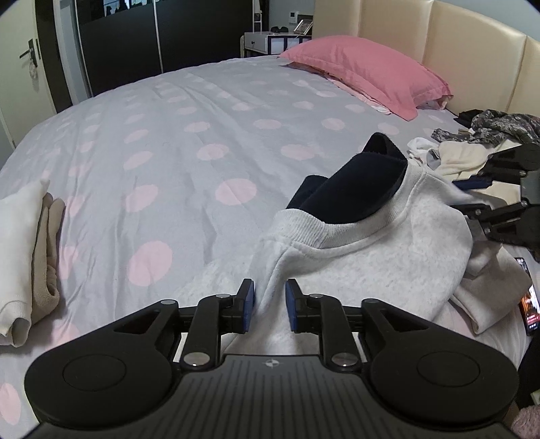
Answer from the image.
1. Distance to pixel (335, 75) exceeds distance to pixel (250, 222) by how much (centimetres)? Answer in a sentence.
Measured from the camera, pixel (335, 75) sits behind pixel (250, 222) by 55.8 cm.
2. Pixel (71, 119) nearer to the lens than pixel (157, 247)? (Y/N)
N
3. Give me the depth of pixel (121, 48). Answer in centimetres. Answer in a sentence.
From the look of it, pixel (121, 48) is 152.0 cm from the camera.
